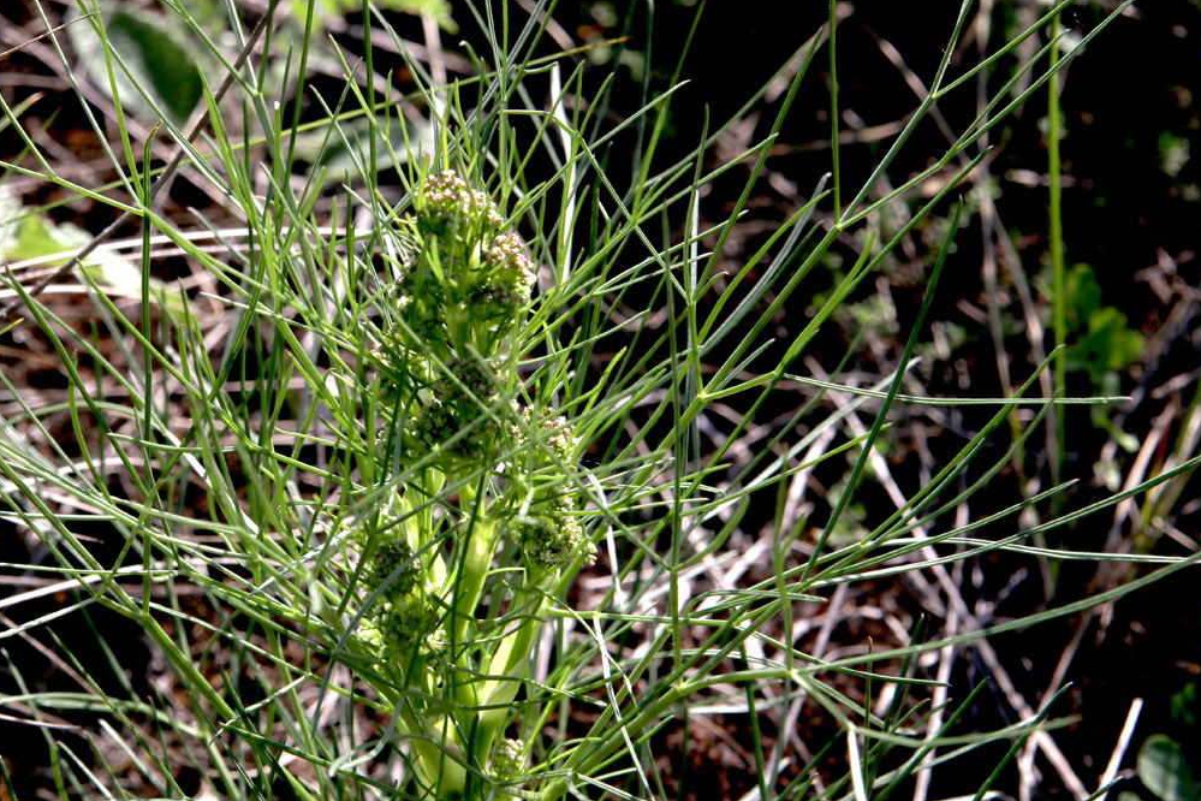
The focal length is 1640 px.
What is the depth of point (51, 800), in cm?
59.8
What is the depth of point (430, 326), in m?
0.394
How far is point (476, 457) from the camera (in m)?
0.402
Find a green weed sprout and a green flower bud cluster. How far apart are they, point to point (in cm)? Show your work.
Green weed sprout: at (467, 575), depth ~ 41.6 cm
Green flower bud cluster: at (459, 315), depth ~ 39.6 cm
Gap across the image ~ 6.3 cm
Depth gap = 41.6 - 39.6 = 2.0 cm
Straight-line distance = sqrt(gap across the image**2 + depth gap**2) = sqrt(6.3**2 + 2.0**2) = 6.6 cm
